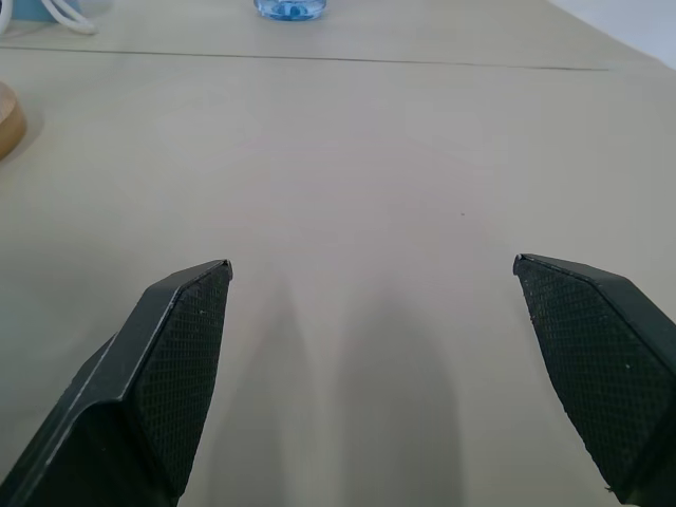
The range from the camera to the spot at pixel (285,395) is 11.3 centimetres.
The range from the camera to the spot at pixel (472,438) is 10.5 centimetres.
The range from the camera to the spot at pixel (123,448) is 5.8 centimetres.
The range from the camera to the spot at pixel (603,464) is 6.8 centimetres.
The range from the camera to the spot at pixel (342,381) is 11.7 centimetres.
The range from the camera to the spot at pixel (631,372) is 6.3 centimetres.
